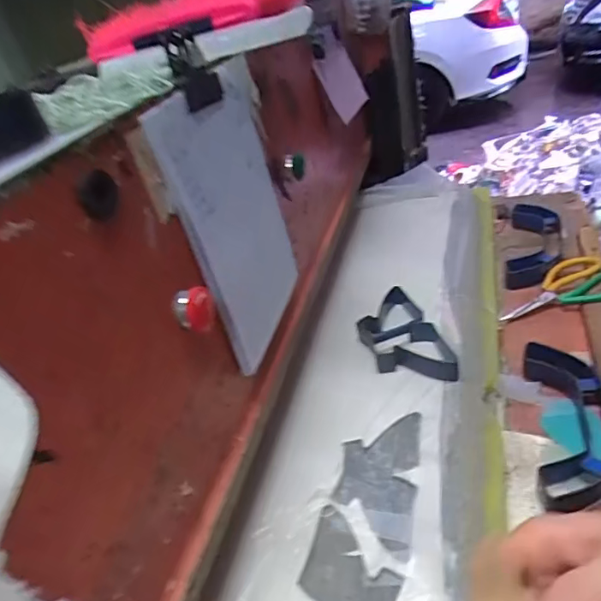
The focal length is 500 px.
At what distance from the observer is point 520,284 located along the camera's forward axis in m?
0.83

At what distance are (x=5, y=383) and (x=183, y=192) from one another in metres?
0.26

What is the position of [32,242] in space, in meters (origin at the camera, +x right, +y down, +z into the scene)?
(-0.156, -0.034, 0.293)

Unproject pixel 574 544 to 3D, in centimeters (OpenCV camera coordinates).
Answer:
(14.3, 12.8, 26.3)

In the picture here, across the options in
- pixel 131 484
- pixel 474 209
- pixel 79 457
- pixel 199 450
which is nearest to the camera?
pixel 79 457

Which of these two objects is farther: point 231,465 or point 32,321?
point 231,465

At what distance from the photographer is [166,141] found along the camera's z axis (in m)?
0.41

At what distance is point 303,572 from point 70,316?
0.34m

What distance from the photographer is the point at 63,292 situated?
31.2cm

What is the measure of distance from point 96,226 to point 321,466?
1.219 ft

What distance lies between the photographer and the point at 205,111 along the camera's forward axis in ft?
1.55

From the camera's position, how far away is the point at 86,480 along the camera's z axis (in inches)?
12.62

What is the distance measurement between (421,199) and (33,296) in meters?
0.92

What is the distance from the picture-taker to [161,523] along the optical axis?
1.280 feet

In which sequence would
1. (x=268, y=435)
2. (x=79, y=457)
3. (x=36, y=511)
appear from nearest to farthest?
(x=36, y=511) → (x=79, y=457) → (x=268, y=435)

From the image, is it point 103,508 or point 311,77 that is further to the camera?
point 311,77

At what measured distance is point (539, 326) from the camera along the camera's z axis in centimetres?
73.9

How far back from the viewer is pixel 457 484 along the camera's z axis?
53.9 centimetres

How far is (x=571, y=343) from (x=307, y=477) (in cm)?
42.8

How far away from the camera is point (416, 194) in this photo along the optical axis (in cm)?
108.7

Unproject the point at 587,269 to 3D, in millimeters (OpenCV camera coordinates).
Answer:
(451, -49, 792)

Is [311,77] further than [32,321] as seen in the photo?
Yes

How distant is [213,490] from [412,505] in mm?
211
